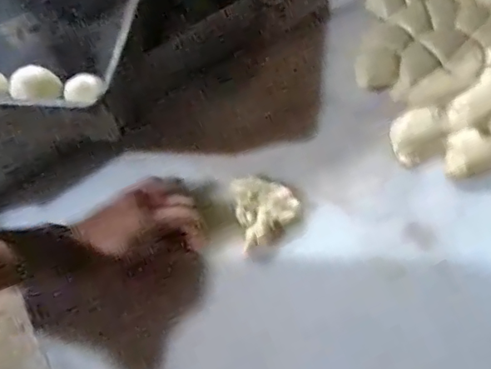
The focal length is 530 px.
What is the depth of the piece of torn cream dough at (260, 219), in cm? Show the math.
Opposite edges: (248, 176), (270, 246)
Actual size ≈ 7.6 cm
Size in the image = √((270 − 248)² + (246 − 176)²) = 73 px
Depth = focal length × actual size / size in the image = 530 × 7.6 / 73 = 55.2 cm
